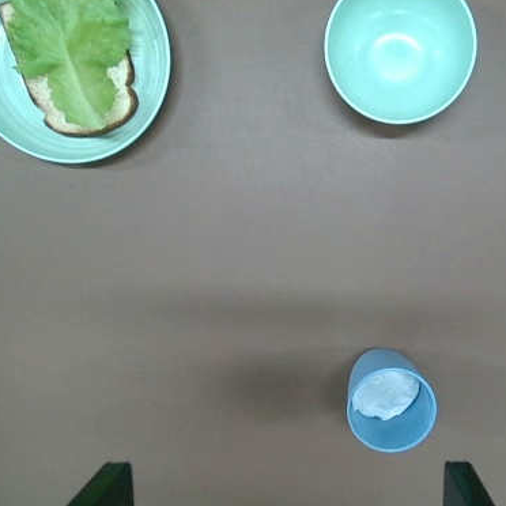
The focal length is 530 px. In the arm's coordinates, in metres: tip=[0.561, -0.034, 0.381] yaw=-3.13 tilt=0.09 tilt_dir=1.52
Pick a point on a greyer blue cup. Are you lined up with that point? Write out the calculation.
Greyer blue cup: at (391, 401)
Spot straight below the gripper: (315, 269)
Offset right in the picture: about 0.074 m
Offset up in the picture: about -0.132 m
Picture right, in the arm's axes = (cos(yaw), sin(yaw)) = (cos(-3.13), sin(-3.13)) = (-1.000, -0.012)
Picture up, in the arm's axes = (-sin(yaw), cos(yaw)) = (0.012, -1.000)
Move = offset right * picture right + offset up * picture up = 0.074 * (-1.000, -0.012) + (-0.132) * (0.012, -1.000) = (-0.076, 0.131) m
New position = tip + move = (0.561, -0.034) + (-0.076, 0.131) = (0.485, 0.097) m
Length of the move = sqrt((-0.076)^2 + 0.131^2) = 0.151 m
Lined up (within 0.02 m)? 0.151 >= 0.02, so no
